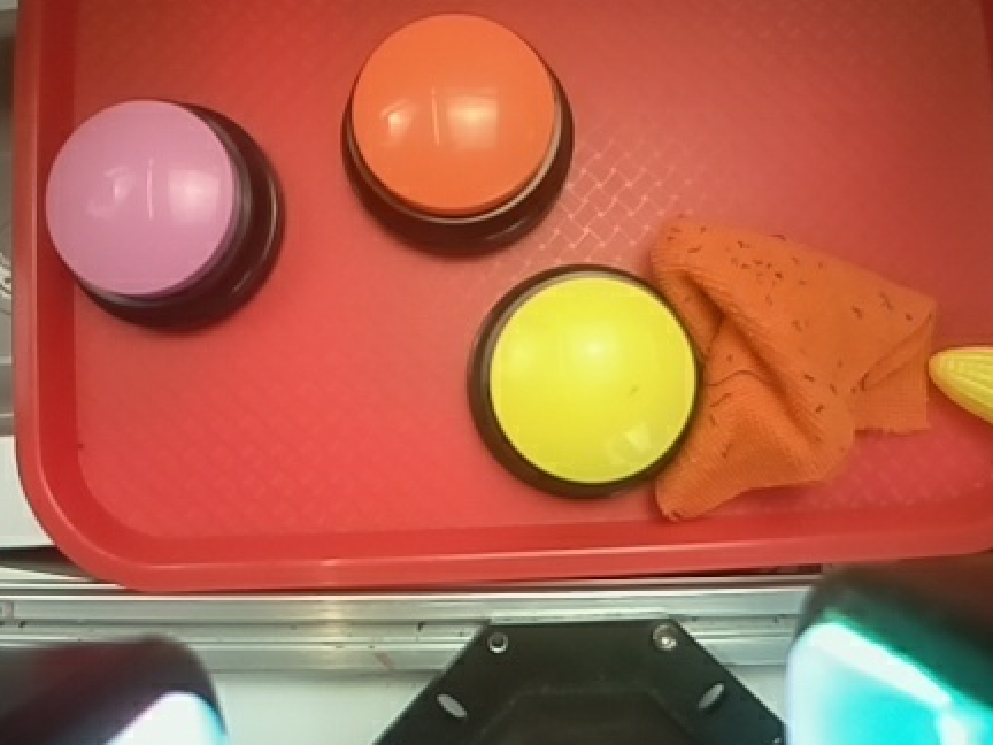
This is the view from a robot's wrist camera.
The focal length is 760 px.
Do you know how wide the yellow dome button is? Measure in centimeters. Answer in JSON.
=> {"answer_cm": 7.8}
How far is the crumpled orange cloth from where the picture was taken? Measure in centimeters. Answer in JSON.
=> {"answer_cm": 24.9}
